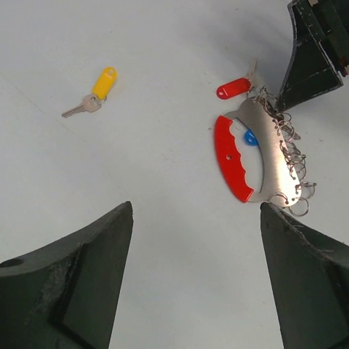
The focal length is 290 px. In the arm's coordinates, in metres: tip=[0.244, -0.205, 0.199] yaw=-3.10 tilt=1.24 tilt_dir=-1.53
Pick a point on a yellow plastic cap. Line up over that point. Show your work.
Yellow plastic cap: at (99, 87)
Going straight down, the gripper lands at: (197, 248)
Error right in the picture ≈ -0.129 m
Error up in the picture ≈ 0.208 m
Picture right, in the arm's axes = (cos(yaw), sin(yaw)) = (cos(-3.10), sin(-3.10)) = (-0.999, -0.042)
Picture up, in the arm's axes = (-sin(yaw), cos(yaw)) = (0.042, -0.999)
Move = error right · picture right + error up · picture up = -0.129 · (-0.999, -0.042) + 0.208 · (0.042, -0.999) = (0.138, -0.202) m
Target = tip + move = (0.244, -0.205) + (0.138, -0.202) = (0.382, -0.407) m
Length of the move = √(0.138² + (-0.202)²) = 0.245 m
Lined up already (within 0.02 m)? 0.245 ≥ 0.02, so no
